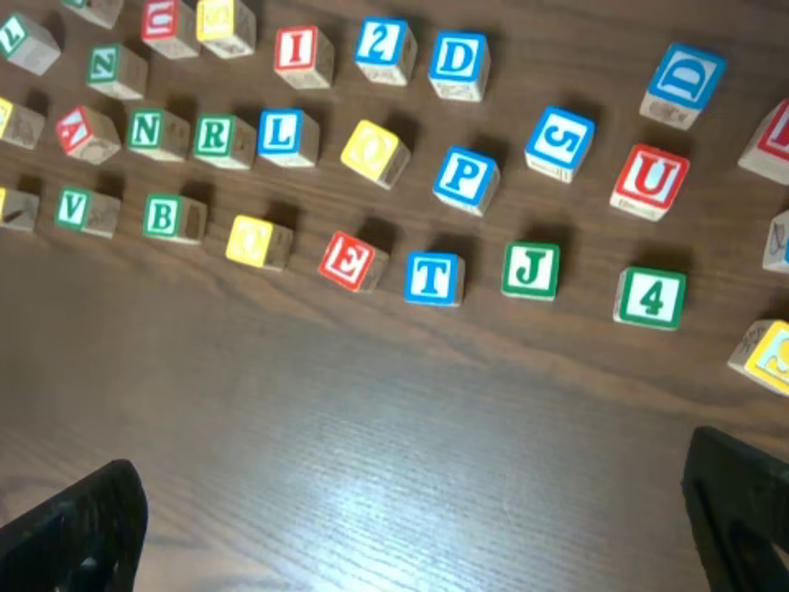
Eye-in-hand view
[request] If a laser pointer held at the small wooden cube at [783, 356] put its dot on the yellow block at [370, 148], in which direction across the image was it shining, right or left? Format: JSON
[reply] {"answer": "left"}
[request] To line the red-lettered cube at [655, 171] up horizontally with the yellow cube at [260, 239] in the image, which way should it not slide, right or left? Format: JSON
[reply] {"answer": "right"}
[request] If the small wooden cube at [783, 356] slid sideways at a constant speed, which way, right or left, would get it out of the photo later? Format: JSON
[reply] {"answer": "left"}
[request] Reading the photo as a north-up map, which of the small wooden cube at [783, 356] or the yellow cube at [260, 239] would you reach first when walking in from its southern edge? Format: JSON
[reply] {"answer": "the small wooden cube"}
